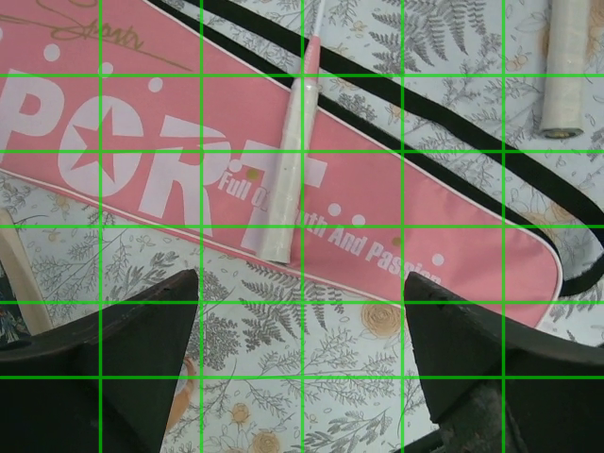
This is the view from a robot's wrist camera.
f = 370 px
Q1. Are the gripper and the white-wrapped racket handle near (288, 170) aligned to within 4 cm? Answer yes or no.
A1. no

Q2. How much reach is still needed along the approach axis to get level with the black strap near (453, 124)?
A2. 20.7 cm

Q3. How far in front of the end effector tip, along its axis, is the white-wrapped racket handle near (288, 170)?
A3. 16.8 cm

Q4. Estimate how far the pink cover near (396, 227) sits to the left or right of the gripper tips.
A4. right 8.3 cm

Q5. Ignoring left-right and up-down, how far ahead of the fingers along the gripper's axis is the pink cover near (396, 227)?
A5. 12.9 cm

